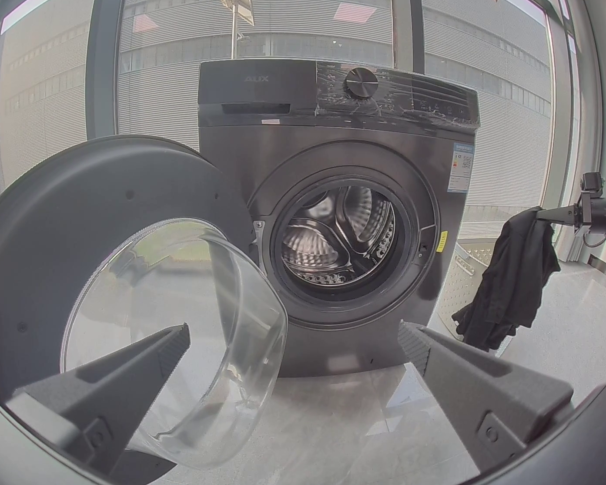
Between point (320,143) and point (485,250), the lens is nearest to point (320,143).
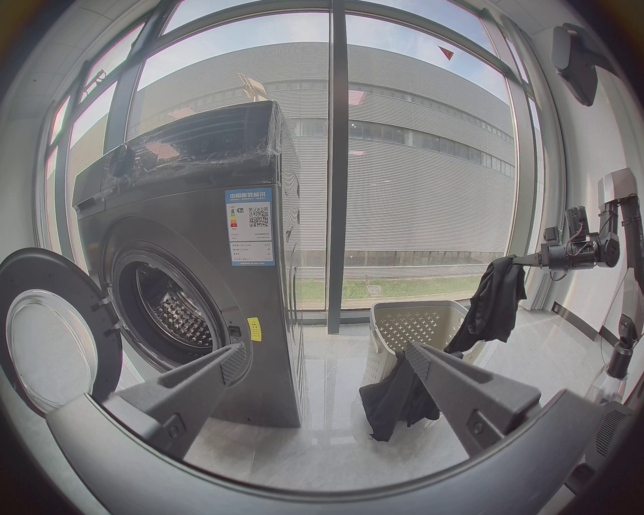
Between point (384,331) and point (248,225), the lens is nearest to point (248,225).
